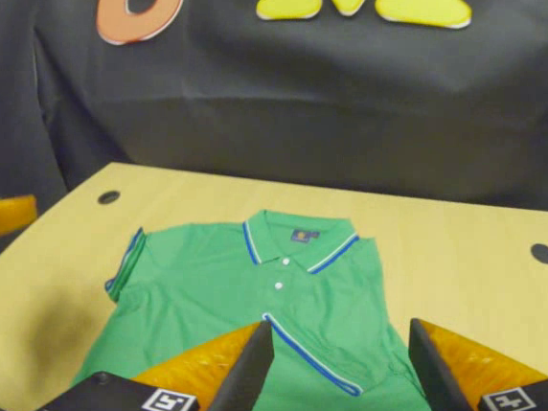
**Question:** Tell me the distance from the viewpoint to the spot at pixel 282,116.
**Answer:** Roughly 546 mm

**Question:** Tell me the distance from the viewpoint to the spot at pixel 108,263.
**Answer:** Roughly 444 mm

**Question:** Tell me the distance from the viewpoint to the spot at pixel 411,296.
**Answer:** Roughly 359 mm

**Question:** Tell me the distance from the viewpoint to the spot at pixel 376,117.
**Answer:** Roughly 487 mm

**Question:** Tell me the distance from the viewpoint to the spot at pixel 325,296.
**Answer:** Roughly 375 mm

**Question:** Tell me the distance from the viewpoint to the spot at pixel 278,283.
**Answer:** Roughly 404 mm

